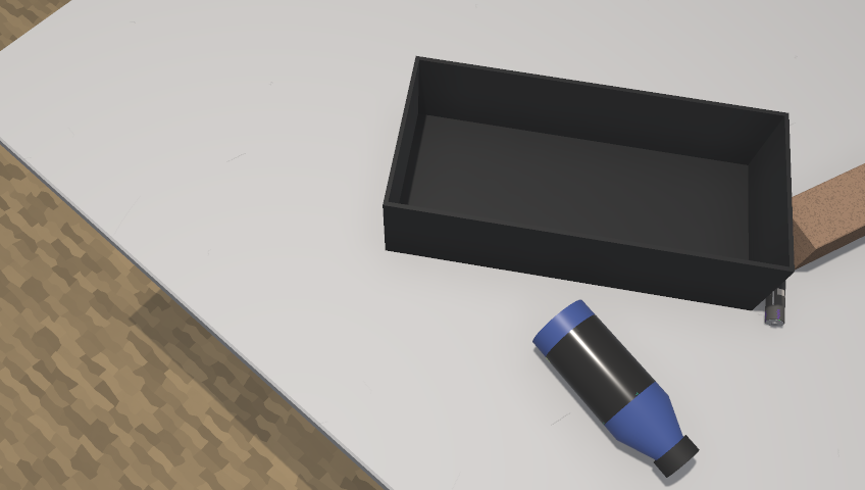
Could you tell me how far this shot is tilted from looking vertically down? 26°.
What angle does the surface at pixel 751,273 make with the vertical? 0°.
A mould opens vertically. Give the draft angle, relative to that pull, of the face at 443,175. 90°.
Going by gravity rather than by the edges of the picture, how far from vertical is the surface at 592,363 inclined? 66°.
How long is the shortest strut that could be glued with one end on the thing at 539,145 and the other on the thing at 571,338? 2.8 cm.
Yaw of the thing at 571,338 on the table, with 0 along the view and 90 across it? 41°.
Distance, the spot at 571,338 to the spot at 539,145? 19.4 cm.
